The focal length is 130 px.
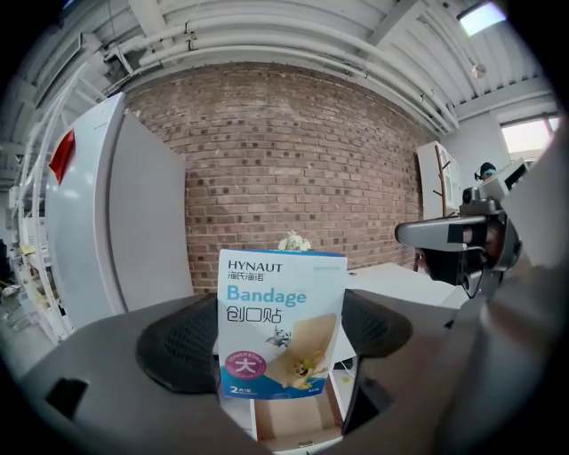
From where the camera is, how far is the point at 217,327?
0.068 m

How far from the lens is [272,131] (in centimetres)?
79.0

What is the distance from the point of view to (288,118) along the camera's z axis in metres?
0.801

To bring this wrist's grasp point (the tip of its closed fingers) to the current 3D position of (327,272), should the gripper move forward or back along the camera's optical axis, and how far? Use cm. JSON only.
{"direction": "back", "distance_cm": 2.9}

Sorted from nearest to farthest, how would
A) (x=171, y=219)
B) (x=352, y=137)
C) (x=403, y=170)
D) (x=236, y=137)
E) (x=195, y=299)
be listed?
(x=195, y=299) < (x=171, y=219) < (x=236, y=137) < (x=352, y=137) < (x=403, y=170)

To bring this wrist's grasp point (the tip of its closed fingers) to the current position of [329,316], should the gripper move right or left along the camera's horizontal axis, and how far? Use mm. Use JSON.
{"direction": "right", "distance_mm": 22}

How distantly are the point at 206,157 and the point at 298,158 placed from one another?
0.597 m

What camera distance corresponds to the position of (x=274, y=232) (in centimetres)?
84.5

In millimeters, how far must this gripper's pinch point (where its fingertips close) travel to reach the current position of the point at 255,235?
738

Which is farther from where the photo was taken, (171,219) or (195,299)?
(171,219)

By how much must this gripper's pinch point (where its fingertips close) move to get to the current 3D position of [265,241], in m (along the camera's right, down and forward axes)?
(-0.124, 0.031, 0.728)

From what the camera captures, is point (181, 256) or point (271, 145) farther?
point (271, 145)

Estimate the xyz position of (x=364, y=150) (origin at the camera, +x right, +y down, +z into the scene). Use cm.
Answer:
(66.8, -64.6, 93.1)

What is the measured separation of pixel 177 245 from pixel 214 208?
306 mm

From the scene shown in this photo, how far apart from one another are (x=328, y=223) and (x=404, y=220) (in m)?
0.898

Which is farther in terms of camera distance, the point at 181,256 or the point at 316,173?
the point at 316,173

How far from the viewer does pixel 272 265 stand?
2.99 inches

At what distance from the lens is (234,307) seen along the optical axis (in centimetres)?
7.1

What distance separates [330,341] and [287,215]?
794 mm

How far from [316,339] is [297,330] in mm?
17

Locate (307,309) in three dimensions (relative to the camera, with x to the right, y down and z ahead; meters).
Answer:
(0.015, 0.051, 0.076)

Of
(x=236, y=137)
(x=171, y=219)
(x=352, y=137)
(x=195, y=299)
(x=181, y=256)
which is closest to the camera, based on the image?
(x=195, y=299)

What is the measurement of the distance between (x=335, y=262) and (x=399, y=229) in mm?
120

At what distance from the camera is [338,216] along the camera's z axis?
920 millimetres

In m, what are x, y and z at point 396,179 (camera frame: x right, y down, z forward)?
(1.070, -0.468, 1.020)

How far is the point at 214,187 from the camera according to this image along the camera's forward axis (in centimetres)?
75.7

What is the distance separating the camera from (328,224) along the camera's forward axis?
35.82 inches
